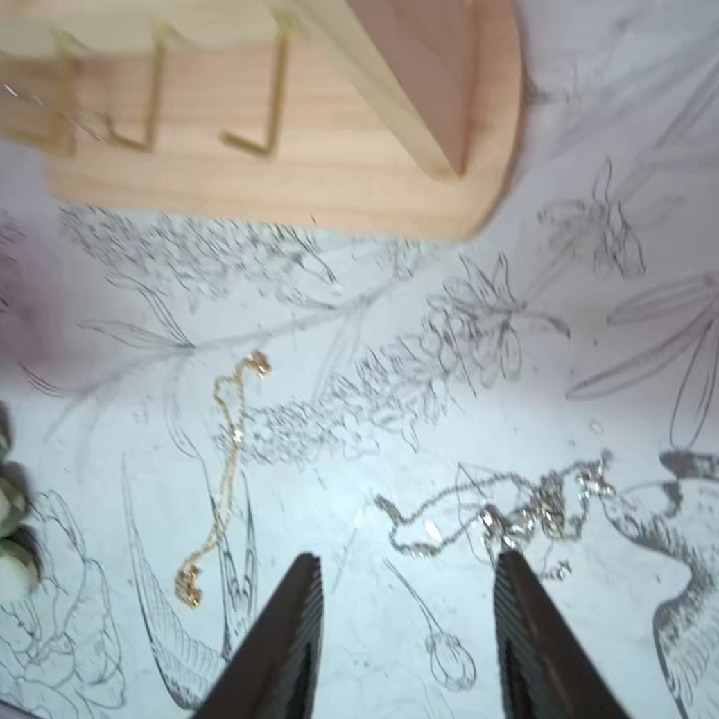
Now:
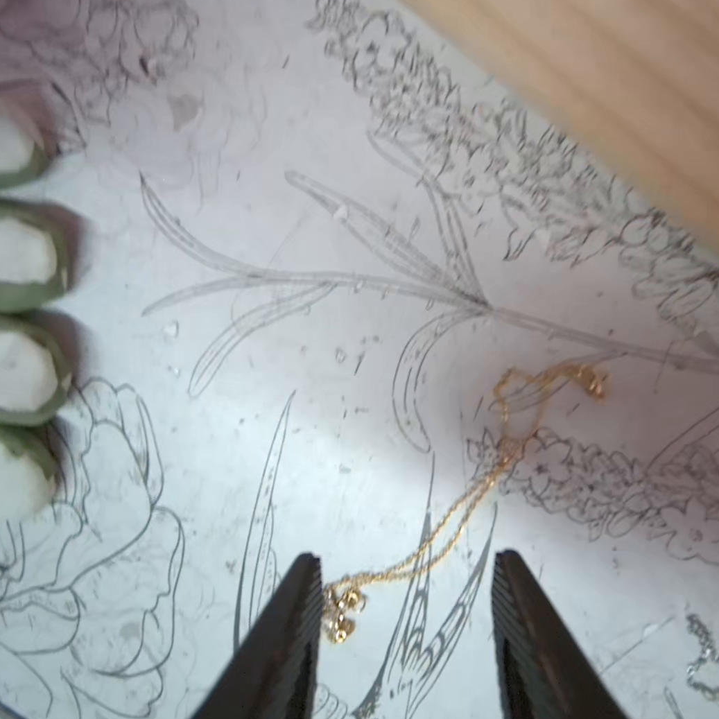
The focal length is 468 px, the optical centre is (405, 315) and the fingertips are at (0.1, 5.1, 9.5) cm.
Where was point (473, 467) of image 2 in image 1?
[222, 453]
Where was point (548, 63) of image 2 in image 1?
[167, 191]
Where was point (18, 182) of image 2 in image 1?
out of view
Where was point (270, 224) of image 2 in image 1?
[82, 357]
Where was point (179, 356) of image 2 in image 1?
[67, 460]
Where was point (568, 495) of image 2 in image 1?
[277, 446]
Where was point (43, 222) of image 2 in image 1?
out of view
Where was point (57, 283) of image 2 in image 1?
out of view
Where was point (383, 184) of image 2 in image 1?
[121, 302]
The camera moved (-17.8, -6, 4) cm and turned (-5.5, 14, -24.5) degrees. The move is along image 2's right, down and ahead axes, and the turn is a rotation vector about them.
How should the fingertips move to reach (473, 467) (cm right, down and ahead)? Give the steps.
Match in image 1: (222, 453)
Lens distortion: small
Without the rotation = (222, 453) rotated by (5.5, -14, 24.5) degrees = (41, 298)
Parallax in x = 41 - 473 = -432 px
Pixels from centre = 41 - 405 = -364 px
Depth = (focal length × move right - pixels from centre × move ahead) / parallax = (468 × (-17.8) - (-364) × 4) / (-432) = (-8330.4 - (-1456)) / (-432) = -6874.4 / (-432) = 15.9 cm
Right of the camera ≈ 2.3 cm
Down from the camera ≈ 4.8 cm
Offset = (right, down, depth) - fingertips = (2.3, 4.8, 15.9) - (0.1, 5.1, 9.5) = (2.2, -0.3, 6.4) cm
Between the fingers? no
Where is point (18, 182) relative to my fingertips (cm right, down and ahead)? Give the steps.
Match in image 1: out of view, so can't triangulate
Depth ≈ 17.3 cm
Right of the camera ≈ -14.3 cm
Down from the camera ≈ -4.6 cm
Offset = (right, down, depth) - fingertips = (-14.3, -4.6, 17.3) - (0.1, 5.1, 9.5) = (-14.4, -9.7, 7.8) cm
Between the fingers? no
